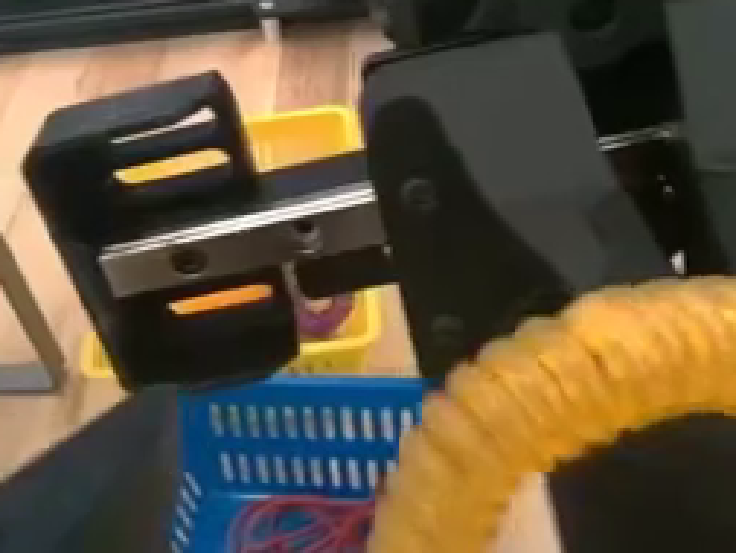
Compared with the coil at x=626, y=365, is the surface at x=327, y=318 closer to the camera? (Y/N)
N
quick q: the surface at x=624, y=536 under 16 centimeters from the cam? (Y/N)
Y
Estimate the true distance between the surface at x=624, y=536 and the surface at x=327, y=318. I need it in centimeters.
Looks like 27.6 centimeters.
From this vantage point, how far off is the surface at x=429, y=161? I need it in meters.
Looks like 0.132 meters.
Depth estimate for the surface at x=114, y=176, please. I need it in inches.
I'd estimate 6.1 inches.
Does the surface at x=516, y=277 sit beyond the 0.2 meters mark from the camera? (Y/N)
N
